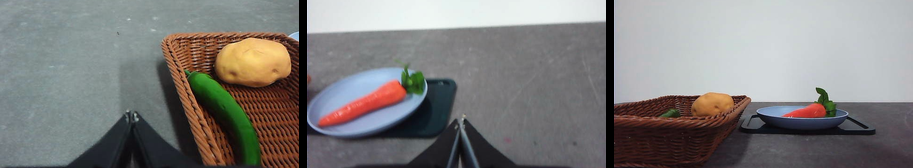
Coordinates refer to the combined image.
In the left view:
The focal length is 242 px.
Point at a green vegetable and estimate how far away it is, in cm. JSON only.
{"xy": [227, 113], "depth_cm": 25.4}
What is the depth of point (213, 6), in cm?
66.4
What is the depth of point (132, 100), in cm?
32.5
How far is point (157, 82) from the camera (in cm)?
36.2
